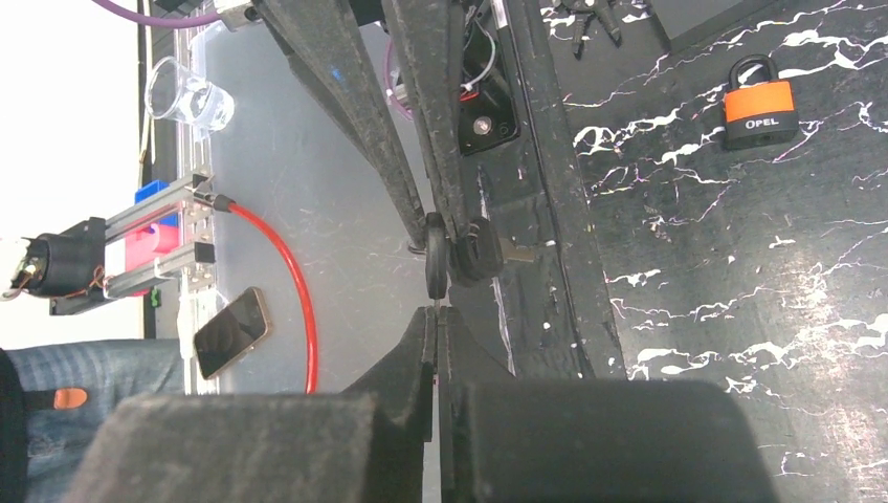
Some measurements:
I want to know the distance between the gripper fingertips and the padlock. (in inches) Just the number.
13.1

